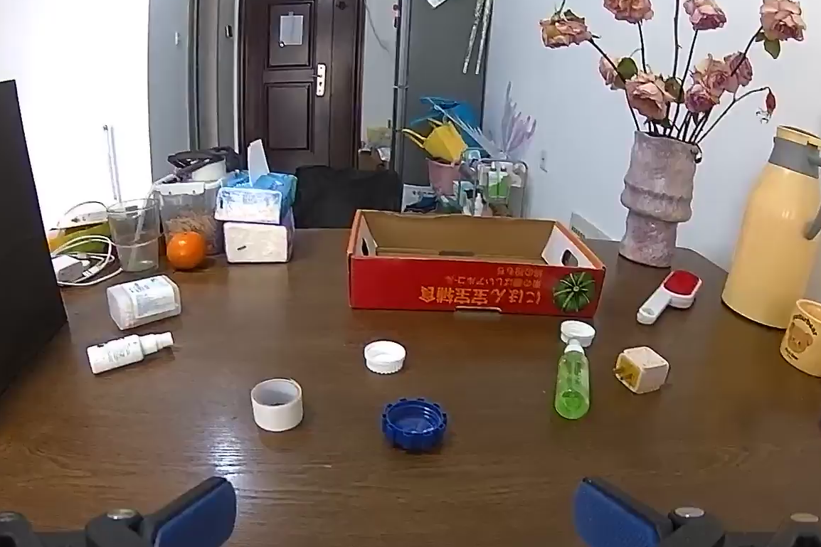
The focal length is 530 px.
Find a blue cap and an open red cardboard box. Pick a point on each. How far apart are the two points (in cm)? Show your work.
Blue cap: at (413, 425), depth ≈ 44.8 cm
Open red cardboard box: at (474, 291), depth ≈ 65.3 cm
Offset in the image plane ≈ 15.7 cm
Depth offset = 65.3 − 44.8 = 20.5 cm
Total distance = √(offset in the image plane² + depth offset²) = √(15.7² + 20.5²) = 25.8 cm
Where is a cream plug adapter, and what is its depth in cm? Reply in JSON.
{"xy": [642, 369], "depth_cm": 50.6}
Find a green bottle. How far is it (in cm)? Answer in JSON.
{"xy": [571, 380], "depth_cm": 49.2}
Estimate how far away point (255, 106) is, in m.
4.472
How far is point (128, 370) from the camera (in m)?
0.511
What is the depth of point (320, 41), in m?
4.255
